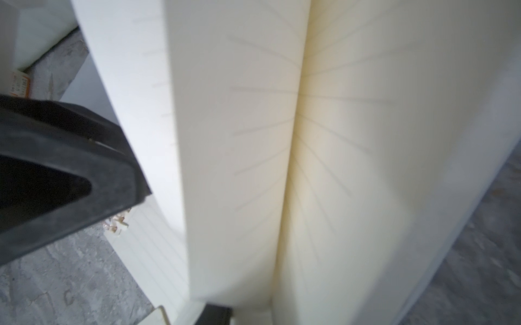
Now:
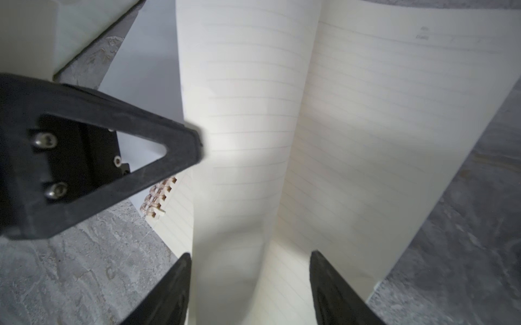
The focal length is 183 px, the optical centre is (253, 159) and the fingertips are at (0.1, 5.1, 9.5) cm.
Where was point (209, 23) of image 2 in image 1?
out of view
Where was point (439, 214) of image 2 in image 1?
[469, 244]
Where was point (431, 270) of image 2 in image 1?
[460, 318]
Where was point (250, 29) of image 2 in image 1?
out of view
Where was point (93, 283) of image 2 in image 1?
[48, 309]
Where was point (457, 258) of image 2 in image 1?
[494, 303]
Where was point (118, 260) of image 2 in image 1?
[78, 282]
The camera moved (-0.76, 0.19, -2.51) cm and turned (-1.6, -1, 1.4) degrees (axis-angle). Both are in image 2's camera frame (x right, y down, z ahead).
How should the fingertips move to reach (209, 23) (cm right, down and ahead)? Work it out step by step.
Same point in image 1: out of view, so can't triangulate
Depth by eye ≈ 8.0 cm
Right of the camera ≈ -1.9 cm
Down from the camera ≈ -5.6 cm
From the fingertips = (right, down, depth) − fingertips = (-1.9, -5.6, 8.0) − (0.1, 5.1, 9.5) = (-2.0, -10.7, -1.5) cm
Would the fingertips close on that exact spot? no
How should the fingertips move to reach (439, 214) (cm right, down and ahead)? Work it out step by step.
Same point in image 1: (469, 244)
Lens distortion: small
Corrected for the turn = (469, 244) rotated by (1.6, 1, -1.4) degrees = (476, 234)
Shift in x = 476 − 439 = 37 px
Pixels from centre = 476 − 253 = 223 px
Depth = (focal length × move right − pixels from centre × move ahead) ÷ shift = (183 × (-0.76) − 223 × (-2.51)) ÷ 37 = (-139.08 − (-559.73)) ÷ 37 = 420.65 ÷ 37 = 11.4 cm
Right of the camera ≈ 11.7 cm
Down from the camera ≈ 3.3 cm
From the fingertips = (right, down, depth) − fingertips = (11.7, 3.3, 11.4) − (0.1, 5.1, 9.5) = (11.6, -1.8, 1.9) cm
Would the fingertips close on that exact spot? no
